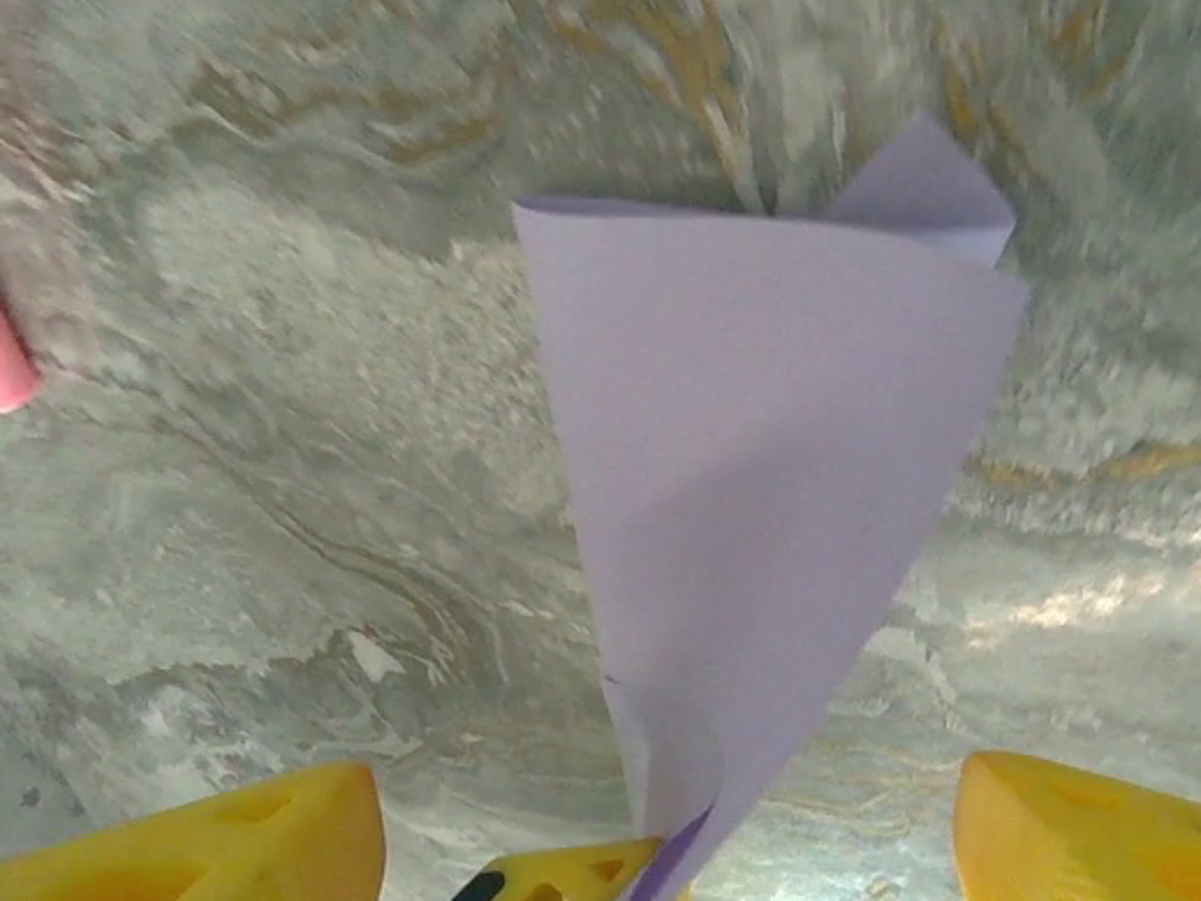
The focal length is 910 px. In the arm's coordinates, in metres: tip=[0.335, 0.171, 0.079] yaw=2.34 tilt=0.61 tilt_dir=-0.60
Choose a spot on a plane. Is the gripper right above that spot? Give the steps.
Plane: at (774, 436)
Going straight down, the gripper lands at: (899, 508)
Offset right in the image ≈ -0.021 m
Offset up in the image ≈ 0.007 m
Image right, in the arm's axes = (cos(yaw), sin(yaw)) = (cos(2.34), sin(2.34)) = (-0.696, 0.718)
Image up, in the arm's axes = (-sin(yaw), cos(yaw)) = (-0.718, -0.696)
Move = offset right × image right + offset up × image up = -0.021 × (-0.696, 0.718) + 0.007 × (-0.718, -0.696) = (0.010, -0.020) m
Goal = tip + move = (0.335, 0.171) + (0.010, -0.020) = (0.345, 0.151) m
Length of the move = √(0.010² + (-0.020)²) = 0.022 m
Lined up (within 0.02 m)? 0.022 ≥ 0.02, so no
